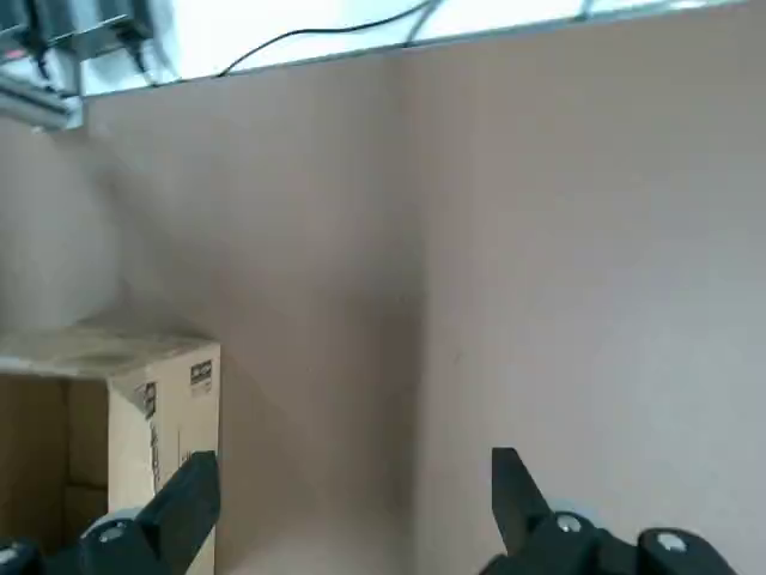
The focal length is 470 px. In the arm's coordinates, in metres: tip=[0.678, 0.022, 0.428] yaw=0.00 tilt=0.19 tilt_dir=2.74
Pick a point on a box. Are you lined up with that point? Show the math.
Box: pixel (108, 407)
Spot straight below the gripper: (437, 318)
Gap right in the picture: about -0.305 m
Gap up in the picture: about -0.069 m
Picture right, in the arm's axes = (cos(yaw), sin(yaw)) = (cos(0.00), sin(0.00)) = (1.000, 0.000)
Picture up, in the arm's axes = (-sin(yaw), cos(yaw)) = (0.000, 1.000)
Move = gap right * picture right + gap up * picture up = -0.305 * (1.000, 0.000) + (-0.069) * (0.000, 1.000) = (-0.305, -0.069) m
Goal = tip + move = (0.678, 0.022) + (-0.305, -0.069) = (0.373, -0.047) m
Distance to move = sqrt((-0.305)^2 + (-0.069)^2) = 0.313 m
Lined up (within 0.02 m)? 0.313 >= 0.02, so no
